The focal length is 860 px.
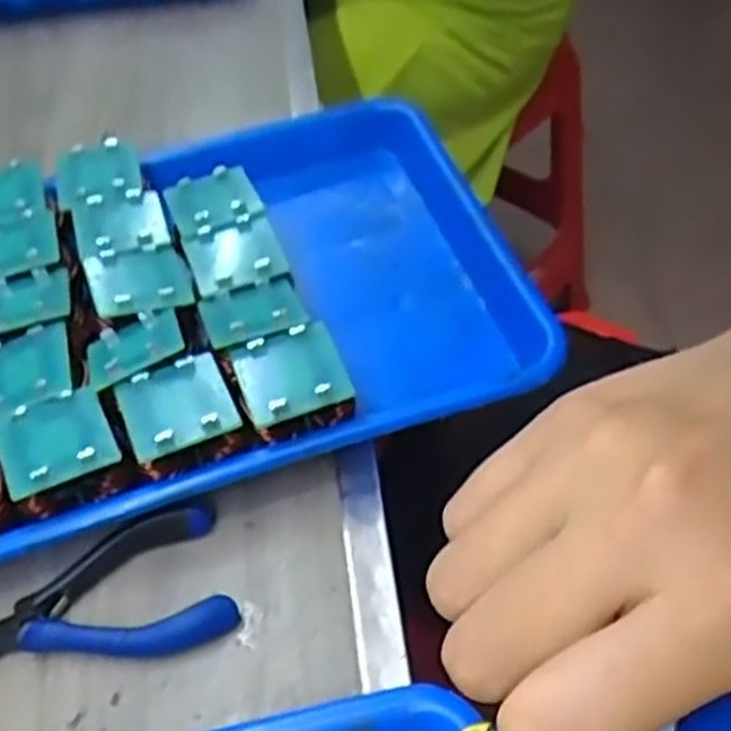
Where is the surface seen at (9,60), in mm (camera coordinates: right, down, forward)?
(-271, -231, 707)

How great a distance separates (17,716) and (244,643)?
0.303 ft

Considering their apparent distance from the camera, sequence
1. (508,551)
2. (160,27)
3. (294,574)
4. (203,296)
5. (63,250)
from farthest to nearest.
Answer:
(160,27) > (63,250) > (203,296) > (294,574) > (508,551)

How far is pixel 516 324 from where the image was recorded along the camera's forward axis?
43.0cm

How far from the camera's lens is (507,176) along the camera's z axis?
154.8cm

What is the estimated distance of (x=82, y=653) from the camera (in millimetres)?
353

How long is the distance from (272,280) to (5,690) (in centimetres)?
21.7

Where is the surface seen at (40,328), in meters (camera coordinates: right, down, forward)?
(-0.150, -0.015, 0.413)

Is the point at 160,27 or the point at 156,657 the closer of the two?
the point at 156,657

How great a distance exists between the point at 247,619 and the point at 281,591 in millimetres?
18

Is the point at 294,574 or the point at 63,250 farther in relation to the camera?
the point at 63,250

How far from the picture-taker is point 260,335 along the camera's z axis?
39.4 centimetres

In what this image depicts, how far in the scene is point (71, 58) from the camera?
70.2 centimetres

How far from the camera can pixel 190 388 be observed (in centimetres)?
38.4

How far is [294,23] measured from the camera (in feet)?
2.34

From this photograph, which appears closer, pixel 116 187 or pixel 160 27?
pixel 116 187

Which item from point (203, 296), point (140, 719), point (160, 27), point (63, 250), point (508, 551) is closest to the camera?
point (508, 551)

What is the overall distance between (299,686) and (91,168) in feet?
1.04

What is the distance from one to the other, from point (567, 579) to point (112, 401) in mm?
282

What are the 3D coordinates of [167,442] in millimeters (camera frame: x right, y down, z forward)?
(-82, 34, 364)

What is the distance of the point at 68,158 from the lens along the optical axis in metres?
0.52

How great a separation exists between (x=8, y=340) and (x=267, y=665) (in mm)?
197

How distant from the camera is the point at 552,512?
0.517ft
